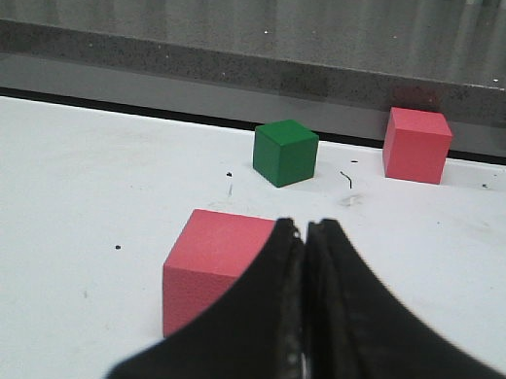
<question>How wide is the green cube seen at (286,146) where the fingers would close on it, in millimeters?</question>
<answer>64 mm</answer>
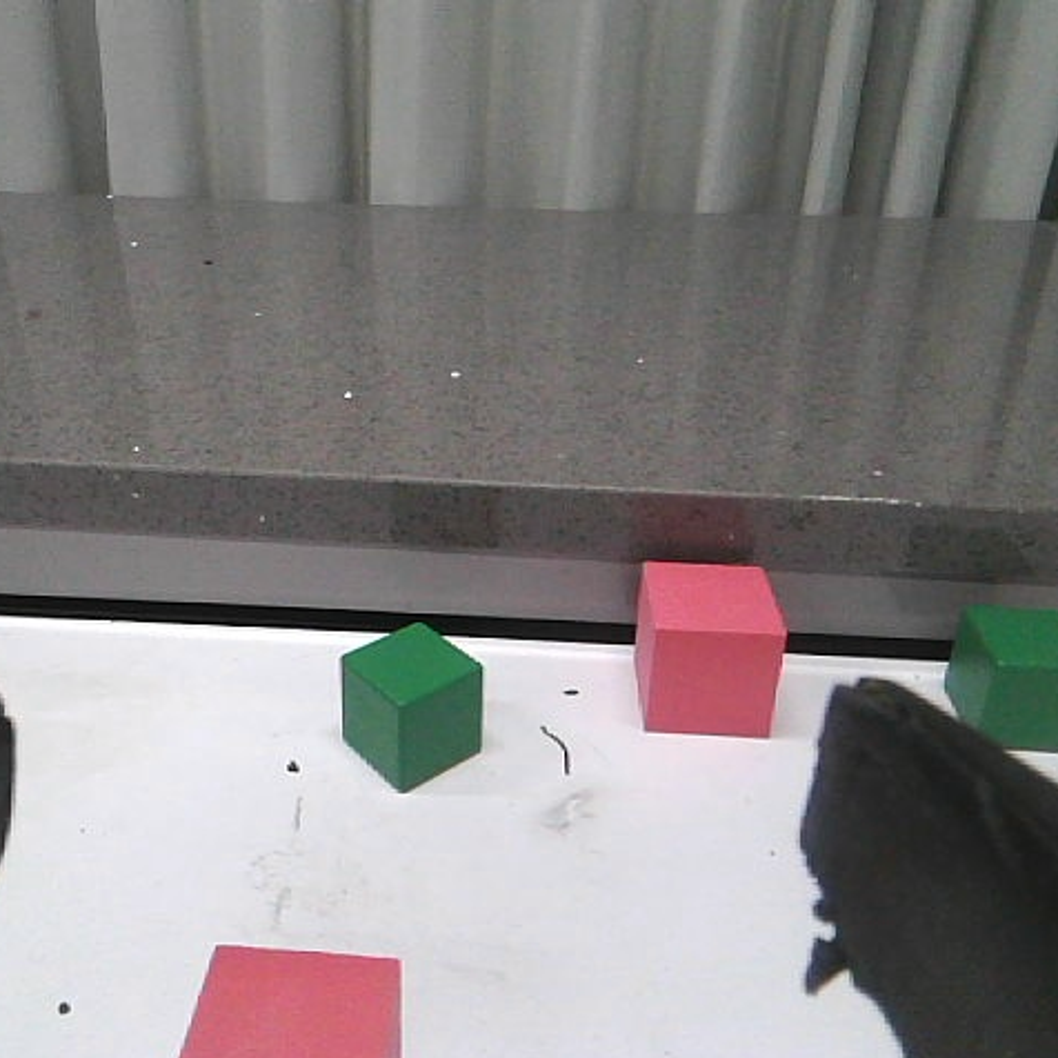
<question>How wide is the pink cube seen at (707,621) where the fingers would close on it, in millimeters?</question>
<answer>68 mm</answer>
